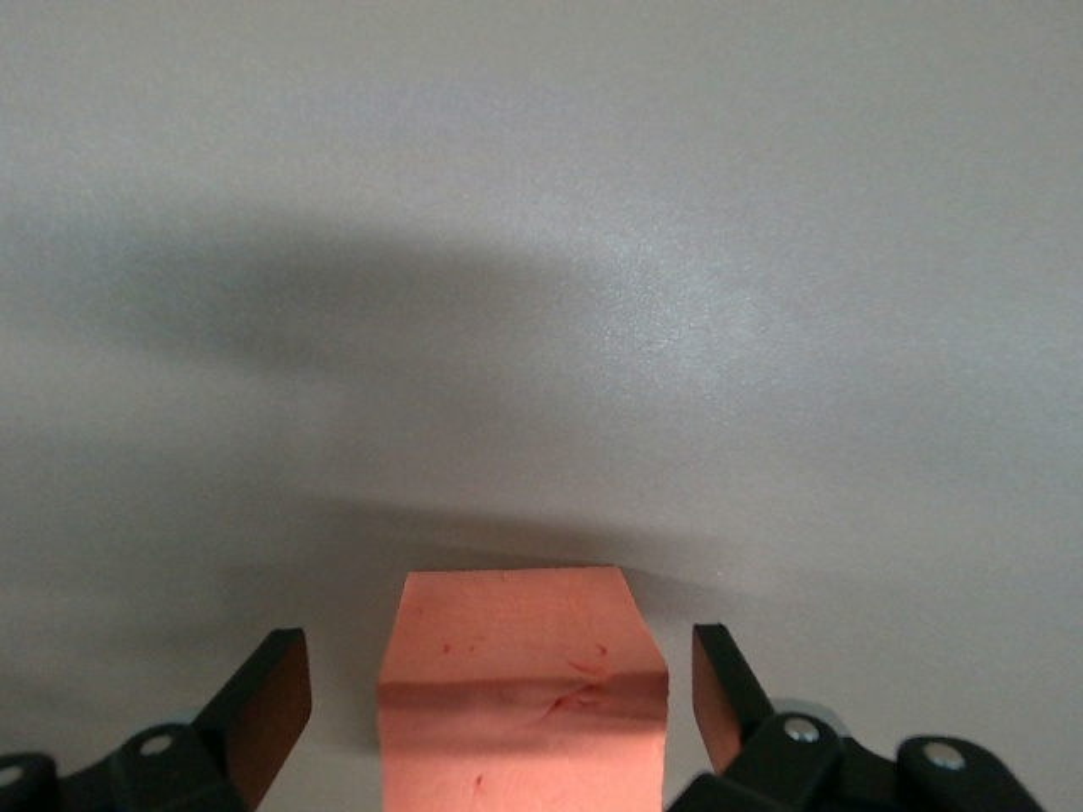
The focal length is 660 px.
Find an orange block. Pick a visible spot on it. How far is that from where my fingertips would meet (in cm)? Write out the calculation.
Where the fingertips would meet: pixel (502, 647), depth: about 16.4 cm
Orange block: pixel (525, 689), depth: about 13.4 cm
Forward = object depth - fingertip depth = 13.4 - 16.4 = -3.0 cm
Right of the fingertips: about 0.7 cm
Down from the fingertips: about -0.2 cm
Distance = sqrt(forward^2 + right^2 + down^2) = sqrt((-3.0)^2 + 0.7^2 + (-0.2)^2) = 3.1 cm
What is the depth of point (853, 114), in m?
0.176
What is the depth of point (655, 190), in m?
0.176
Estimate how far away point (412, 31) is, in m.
0.165
